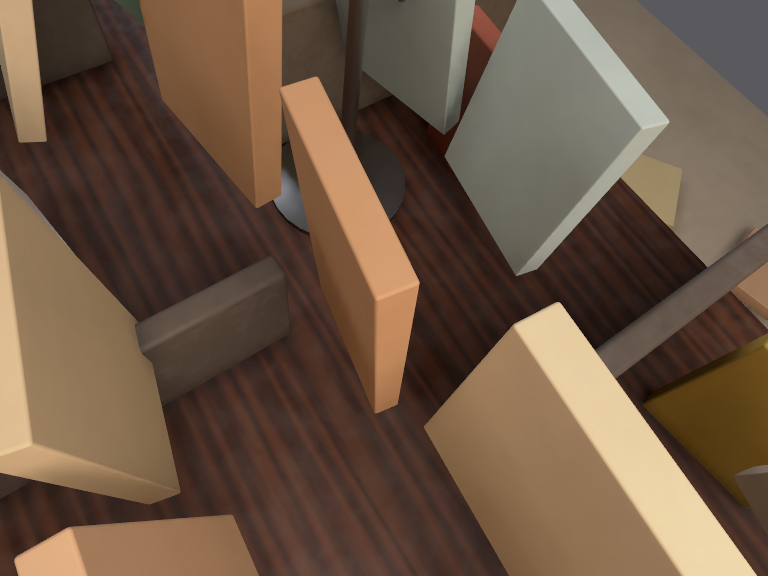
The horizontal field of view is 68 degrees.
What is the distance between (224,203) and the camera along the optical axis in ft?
3.459

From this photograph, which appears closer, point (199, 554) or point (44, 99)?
point (199, 554)

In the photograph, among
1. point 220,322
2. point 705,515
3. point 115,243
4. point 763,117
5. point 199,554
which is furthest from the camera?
point 763,117

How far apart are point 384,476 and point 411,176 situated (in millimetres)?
571

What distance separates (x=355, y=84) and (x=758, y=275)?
1.795 meters

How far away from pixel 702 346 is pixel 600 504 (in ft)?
2.418

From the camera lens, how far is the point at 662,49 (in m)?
2.528

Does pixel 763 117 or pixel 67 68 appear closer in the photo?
pixel 67 68

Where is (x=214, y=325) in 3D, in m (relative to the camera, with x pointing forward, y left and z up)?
(0.757, 0.224, -0.050)

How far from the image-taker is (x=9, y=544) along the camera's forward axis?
78.3cm

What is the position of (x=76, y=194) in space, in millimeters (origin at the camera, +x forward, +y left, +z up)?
(1028, 553, 168)

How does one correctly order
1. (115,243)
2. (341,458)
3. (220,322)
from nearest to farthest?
(220,322), (341,458), (115,243)

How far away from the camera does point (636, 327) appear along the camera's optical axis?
2.286ft

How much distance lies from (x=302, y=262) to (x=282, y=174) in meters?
0.184

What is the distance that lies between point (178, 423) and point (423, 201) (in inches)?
23.19

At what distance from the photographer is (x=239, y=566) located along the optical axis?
605mm

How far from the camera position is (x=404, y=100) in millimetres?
986

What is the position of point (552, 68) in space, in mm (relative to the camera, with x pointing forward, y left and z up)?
(687, -203, 264)

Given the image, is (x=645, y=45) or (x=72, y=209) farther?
(x=645, y=45)

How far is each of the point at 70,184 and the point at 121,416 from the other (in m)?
0.658

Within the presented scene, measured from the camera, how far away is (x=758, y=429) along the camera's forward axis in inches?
31.29

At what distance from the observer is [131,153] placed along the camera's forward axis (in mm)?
1079

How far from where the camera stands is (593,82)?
63.9 cm
